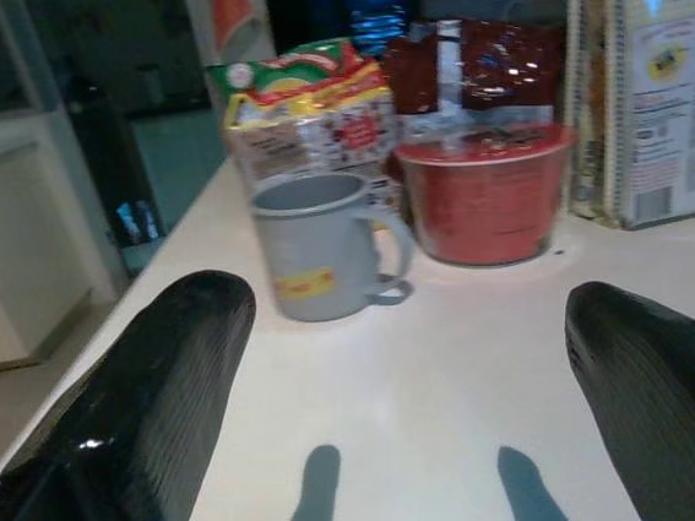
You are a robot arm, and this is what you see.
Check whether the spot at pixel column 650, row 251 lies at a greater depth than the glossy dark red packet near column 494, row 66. No
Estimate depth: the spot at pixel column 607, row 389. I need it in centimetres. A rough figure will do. 8 centimetres
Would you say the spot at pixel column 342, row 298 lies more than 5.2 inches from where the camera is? Yes
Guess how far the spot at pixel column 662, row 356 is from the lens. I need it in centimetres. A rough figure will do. 7 centimetres
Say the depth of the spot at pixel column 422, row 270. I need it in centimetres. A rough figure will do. 37 centimetres
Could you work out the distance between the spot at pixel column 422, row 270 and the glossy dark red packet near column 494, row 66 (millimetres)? 179 millimetres
